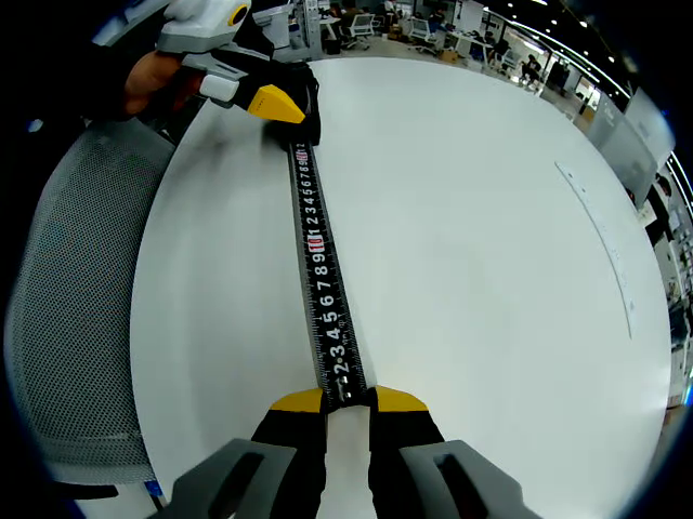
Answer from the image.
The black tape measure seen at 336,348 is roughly 0.9 inches across.
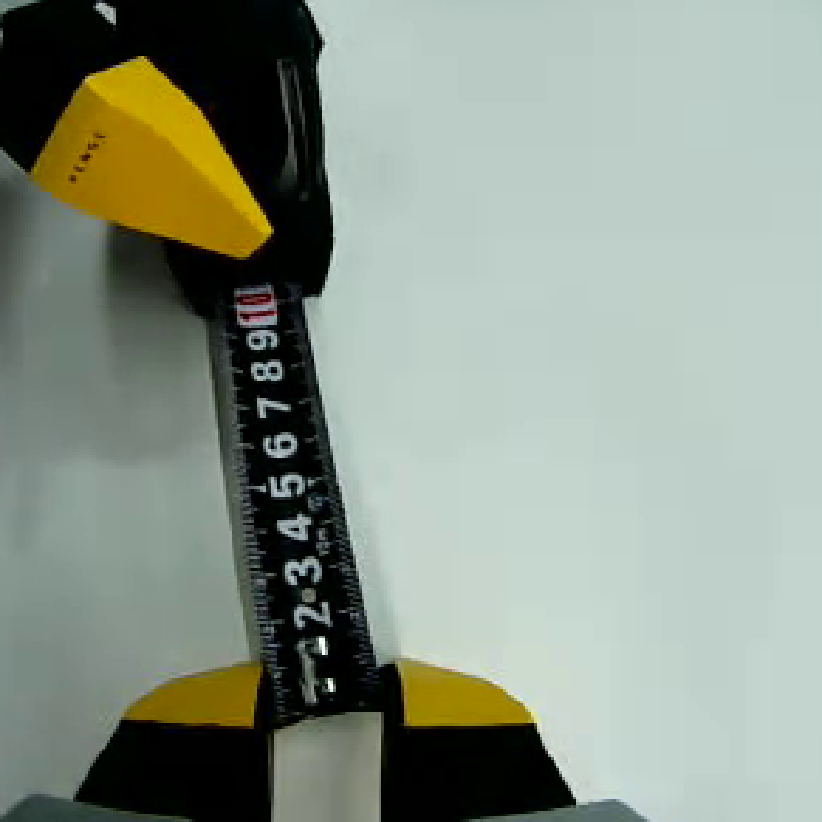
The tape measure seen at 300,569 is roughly 0.9 inches across.
